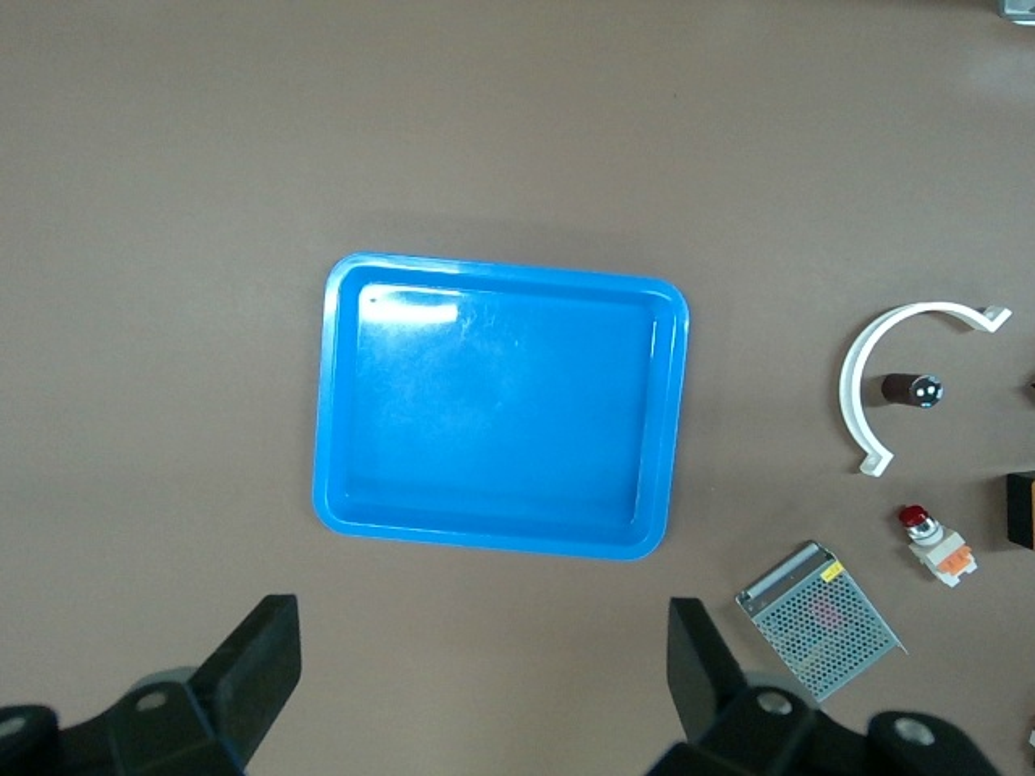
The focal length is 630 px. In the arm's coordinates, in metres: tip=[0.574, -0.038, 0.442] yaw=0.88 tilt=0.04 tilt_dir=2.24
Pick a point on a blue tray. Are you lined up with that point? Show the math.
Blue tray: at (497, 408)
Going straight down, the gripper lands at: (509, 437)
Gap right in the image: about -0.011 m
Gap up in the image: about 0.029 m
Image right, in the arm's axes = (cos(yaw), sin(yaw)) = (cos(0.88), sin(0.88)) = (0.637, 0.771)
Image up, in the arm's axes = (-sin(yaw), cos(yaw)) = (-0.771, 0.637)
Move = gap right * image right + gap up * image up = -0.011 * (0.637, 0.771) + 0.029 * (-0.771, 0.637) = (-0.029, 0.010) m
Target = tip + move = (0.574, -0.038) + (-0.029, 0.010) = (0.545, -0.028) m
Distance to move = sqrt((-0.029)^2 + 0.010^2) = 0.031 m
Lined up (within 0.02 m)? 0.031 >= 0.02, so no
